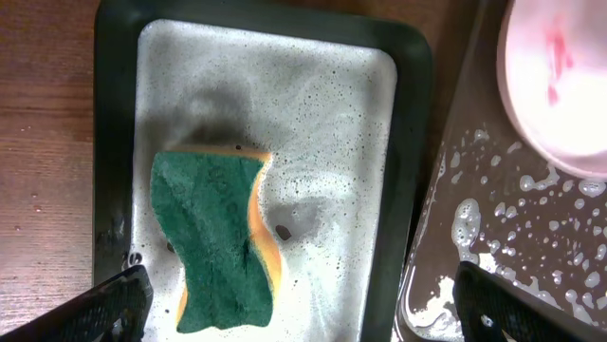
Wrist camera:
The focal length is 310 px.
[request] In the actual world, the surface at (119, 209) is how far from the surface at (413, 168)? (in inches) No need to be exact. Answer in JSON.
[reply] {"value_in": 8}
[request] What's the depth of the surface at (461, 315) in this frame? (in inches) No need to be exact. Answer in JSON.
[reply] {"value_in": 4}
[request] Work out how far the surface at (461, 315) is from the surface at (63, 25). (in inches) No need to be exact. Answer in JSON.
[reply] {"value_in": 10}
